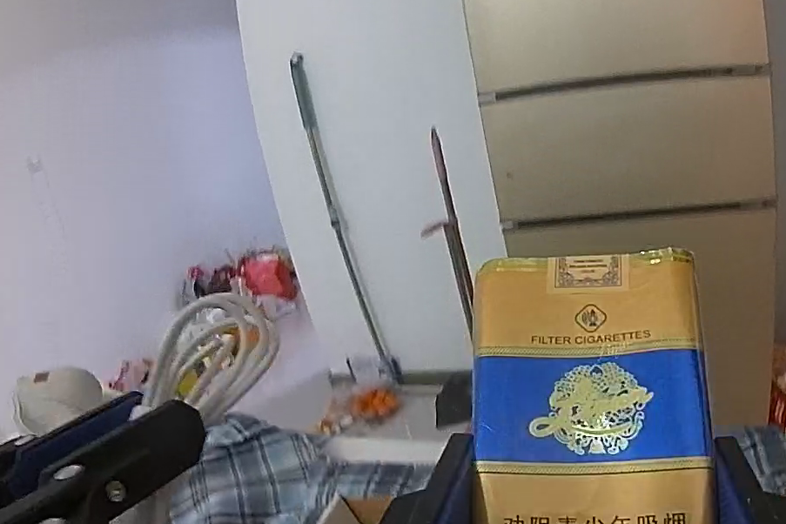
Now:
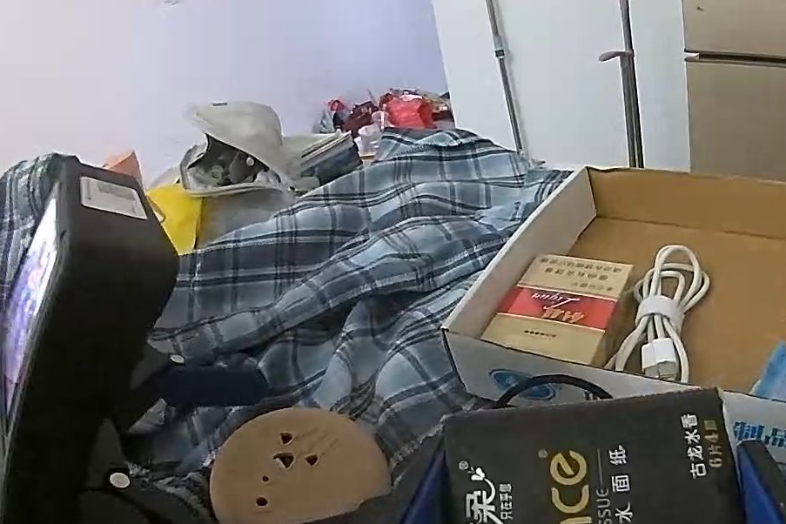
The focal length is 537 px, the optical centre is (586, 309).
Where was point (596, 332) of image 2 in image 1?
out of view
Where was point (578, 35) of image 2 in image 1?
[405, 203]
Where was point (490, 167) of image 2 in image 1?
[277, 458]
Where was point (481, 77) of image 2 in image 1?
[323, 248]
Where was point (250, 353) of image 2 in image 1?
out of view
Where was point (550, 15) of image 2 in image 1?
[380, 179]
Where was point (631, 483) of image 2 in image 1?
out of view
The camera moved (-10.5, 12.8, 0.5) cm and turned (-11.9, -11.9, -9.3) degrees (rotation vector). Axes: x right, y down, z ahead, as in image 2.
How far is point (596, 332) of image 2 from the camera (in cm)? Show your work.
In image 1: out of view, so can't triangulate
Estimated depth ≈ 24.4 cm
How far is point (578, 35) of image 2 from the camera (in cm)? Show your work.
In image 1: (405, 203)
Lens distortion: too large to triangulate
Estimated depth ≈ 147.5 cm
